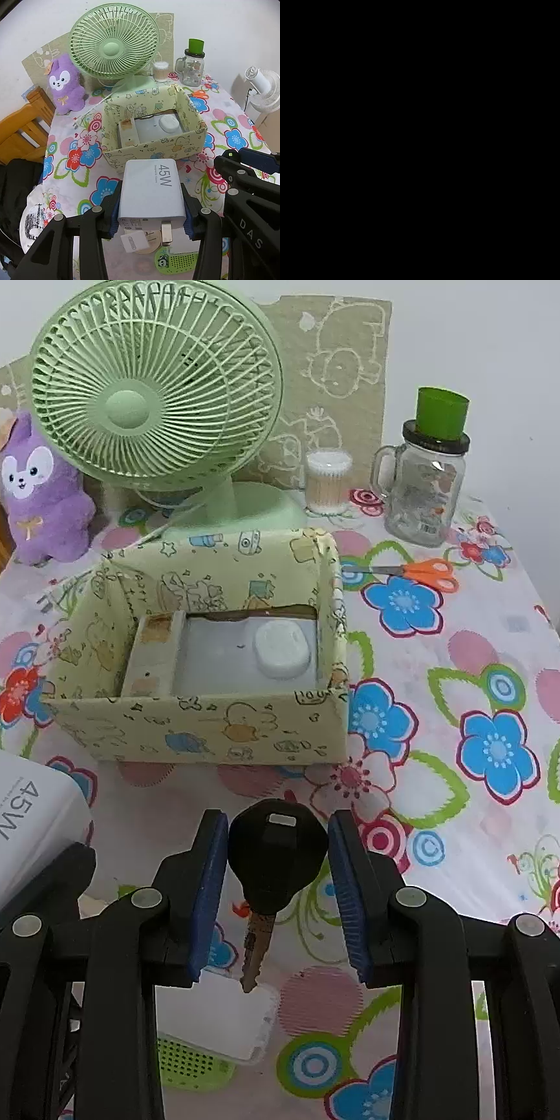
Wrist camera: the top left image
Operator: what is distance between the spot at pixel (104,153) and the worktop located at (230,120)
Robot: 379 millimetres
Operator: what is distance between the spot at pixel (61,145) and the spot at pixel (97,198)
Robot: 224 millimetres
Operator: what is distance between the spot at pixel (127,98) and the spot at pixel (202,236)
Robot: 306 millimetres
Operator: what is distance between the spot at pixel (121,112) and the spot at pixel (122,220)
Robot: 294 millimetres
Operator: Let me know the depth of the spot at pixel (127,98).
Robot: 309 millimetres
